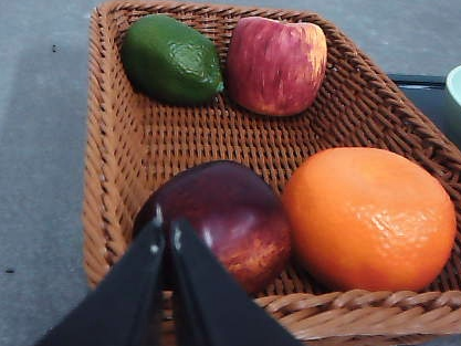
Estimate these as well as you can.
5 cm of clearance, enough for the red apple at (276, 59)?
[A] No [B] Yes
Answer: A
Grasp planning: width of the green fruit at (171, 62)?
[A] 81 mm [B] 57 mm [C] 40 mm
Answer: B
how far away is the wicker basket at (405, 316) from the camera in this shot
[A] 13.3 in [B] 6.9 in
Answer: B
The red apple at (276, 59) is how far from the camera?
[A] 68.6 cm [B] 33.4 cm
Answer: B
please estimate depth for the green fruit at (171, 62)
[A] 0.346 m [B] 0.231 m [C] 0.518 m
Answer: A
